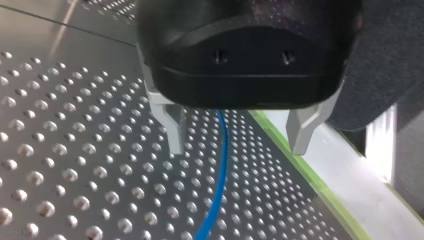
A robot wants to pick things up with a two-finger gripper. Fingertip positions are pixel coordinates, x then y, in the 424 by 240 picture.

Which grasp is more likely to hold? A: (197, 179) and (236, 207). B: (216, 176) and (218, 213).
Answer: A

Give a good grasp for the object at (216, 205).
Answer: [[202, 174], [234, 193]]

